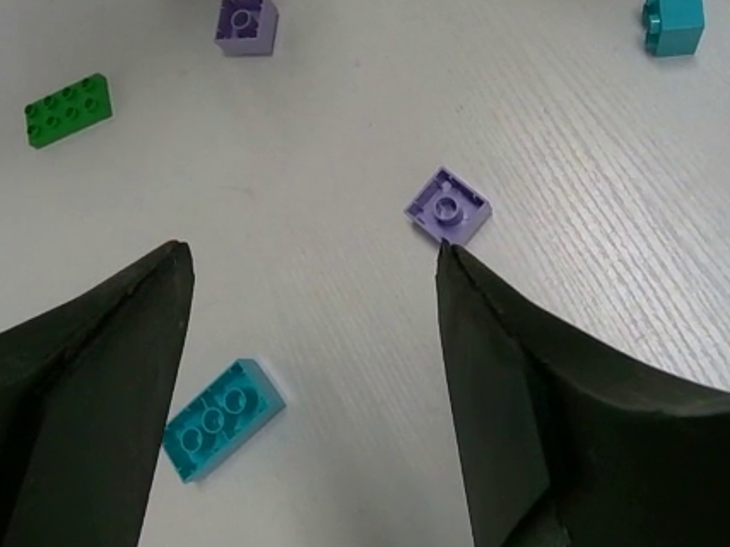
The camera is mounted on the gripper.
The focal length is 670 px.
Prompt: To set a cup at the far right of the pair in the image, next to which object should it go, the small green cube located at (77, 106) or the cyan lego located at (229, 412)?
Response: The cyan lego.

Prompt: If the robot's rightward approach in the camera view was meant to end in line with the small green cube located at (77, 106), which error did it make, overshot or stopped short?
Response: Overshot.

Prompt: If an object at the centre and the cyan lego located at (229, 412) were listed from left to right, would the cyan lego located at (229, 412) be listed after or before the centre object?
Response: Before.

